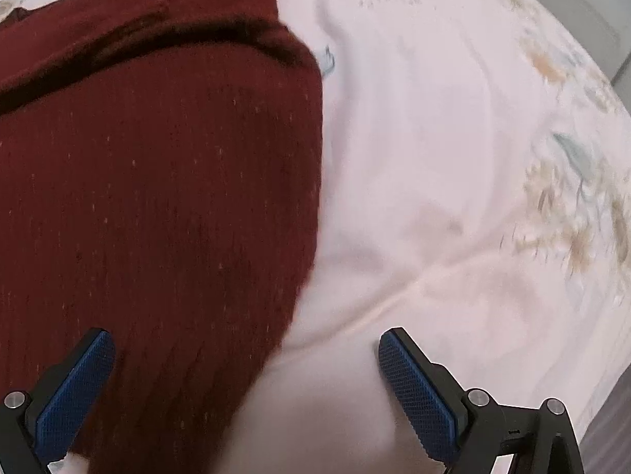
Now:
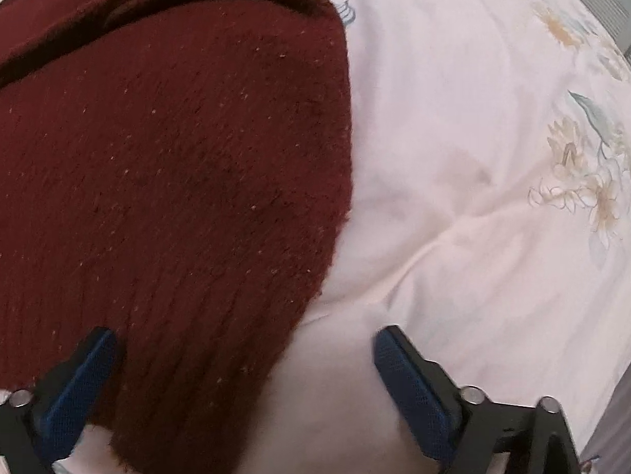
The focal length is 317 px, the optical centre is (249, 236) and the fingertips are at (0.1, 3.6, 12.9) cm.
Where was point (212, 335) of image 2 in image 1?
[179, 383]
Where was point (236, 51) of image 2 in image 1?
[215, 102]
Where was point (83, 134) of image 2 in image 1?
[68, 178]
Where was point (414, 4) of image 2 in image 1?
[396, 48]
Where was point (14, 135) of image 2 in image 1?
[4, 170]
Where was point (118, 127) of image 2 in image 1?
[100, 174]
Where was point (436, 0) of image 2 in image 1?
[418, 43]
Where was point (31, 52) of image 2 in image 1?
[23, 85]
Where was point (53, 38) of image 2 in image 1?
[43, 75]
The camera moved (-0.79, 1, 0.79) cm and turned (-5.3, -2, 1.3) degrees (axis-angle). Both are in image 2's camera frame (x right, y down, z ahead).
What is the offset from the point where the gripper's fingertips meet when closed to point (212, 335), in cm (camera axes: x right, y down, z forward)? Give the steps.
Same point in image 1: (179, 383)
Lens distortion: too large to triangulate
Depth by eye ≈ 10.4 cm
Right of the camera ≈ -1.3 cm
Down from the camera ≈ 3.4 cm
From the fingertips = (right, down, depth) − fingertips = (-1.3, 3.4, 10.4) − (0.1, 3.6, 12.9) = (-1.4, -0.2, -2.5) cm
Would the fingertips close on that exact spot? yes
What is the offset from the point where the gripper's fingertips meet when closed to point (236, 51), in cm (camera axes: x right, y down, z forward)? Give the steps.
Same point in image 1: (215, 102)
Lens distortion: too large to triangulate
Depth by eye ≈ 14.4 cm
Right of the camera ≈ -0.7 cm
Down from the camera ≈ -9.6 cm
From the fingertips = (right, down, depth) − fingertips = (-0.7, -9.6, 14.4) − (0.1, 3.6, 12.9) = (-0.8, -13.2, 1.5) cm
Would the fingertips close on that exact spot? no
